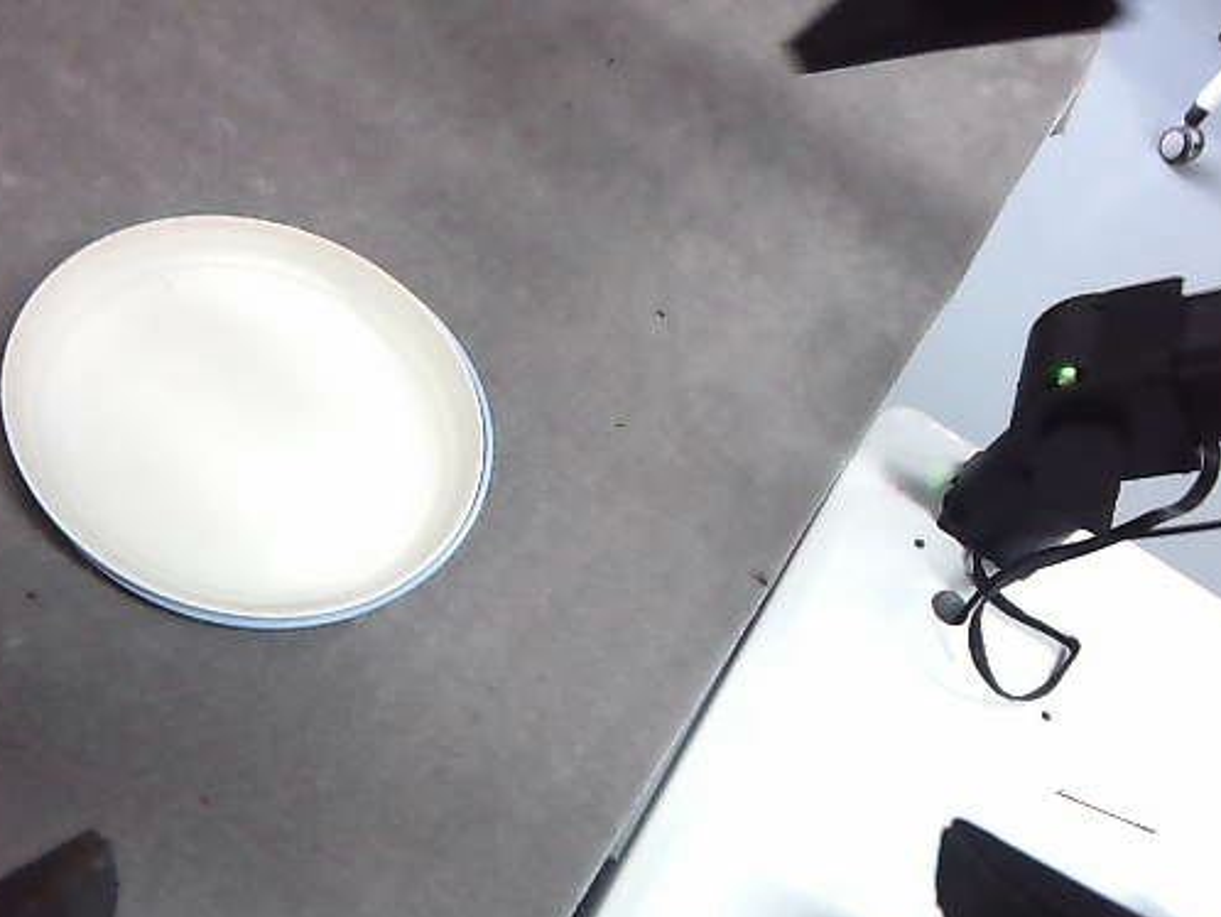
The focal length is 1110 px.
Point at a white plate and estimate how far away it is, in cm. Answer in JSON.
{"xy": [248, 422], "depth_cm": 51.3}
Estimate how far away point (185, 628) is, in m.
0.469
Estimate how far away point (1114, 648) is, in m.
0.585
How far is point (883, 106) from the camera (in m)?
0.741
